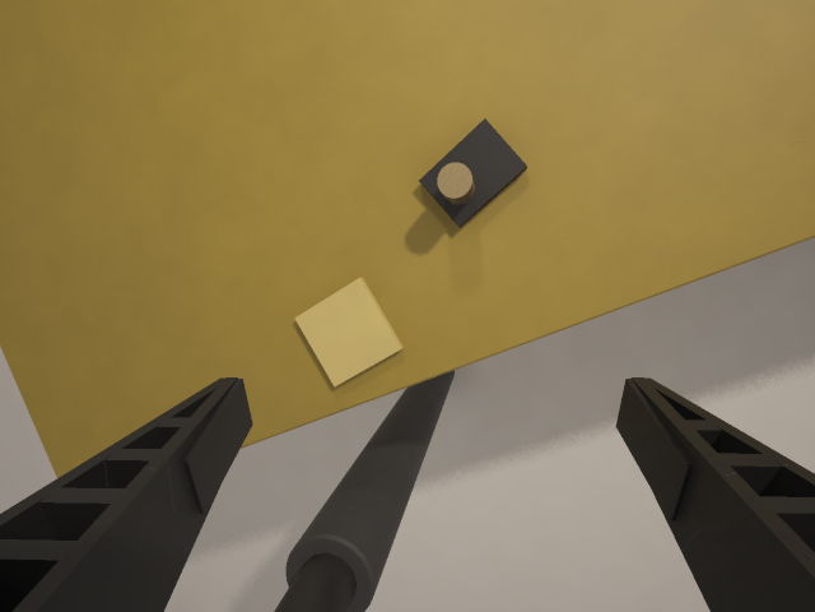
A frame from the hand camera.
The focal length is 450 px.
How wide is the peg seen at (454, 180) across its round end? 2.6 cm
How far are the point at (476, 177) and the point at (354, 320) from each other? 16.3 cm
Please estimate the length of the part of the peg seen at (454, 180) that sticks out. 4.1 cm
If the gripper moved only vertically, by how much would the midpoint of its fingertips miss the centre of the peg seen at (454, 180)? 9.8 cm
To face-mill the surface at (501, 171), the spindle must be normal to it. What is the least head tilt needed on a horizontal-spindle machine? 90 degrees
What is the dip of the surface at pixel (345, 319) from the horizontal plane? 0 degrees
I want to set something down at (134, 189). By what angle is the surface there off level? 0 degrees
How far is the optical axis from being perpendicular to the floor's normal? 78 degrees
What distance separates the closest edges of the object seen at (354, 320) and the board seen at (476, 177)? 9.5 cm
